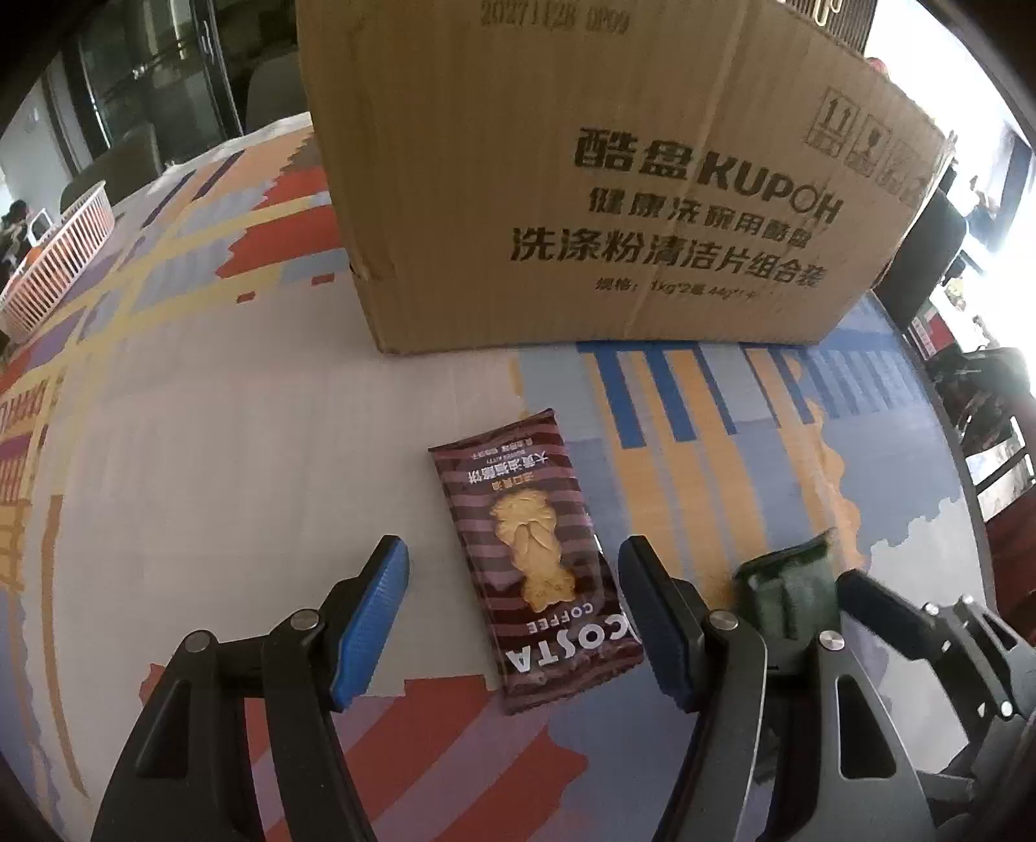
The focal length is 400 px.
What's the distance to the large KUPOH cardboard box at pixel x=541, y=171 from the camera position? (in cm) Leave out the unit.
8.8
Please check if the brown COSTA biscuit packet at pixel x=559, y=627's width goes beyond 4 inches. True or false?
false
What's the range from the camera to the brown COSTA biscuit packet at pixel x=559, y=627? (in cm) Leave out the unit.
11.0
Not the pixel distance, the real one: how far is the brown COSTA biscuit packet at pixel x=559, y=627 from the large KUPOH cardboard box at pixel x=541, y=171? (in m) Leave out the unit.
0.129
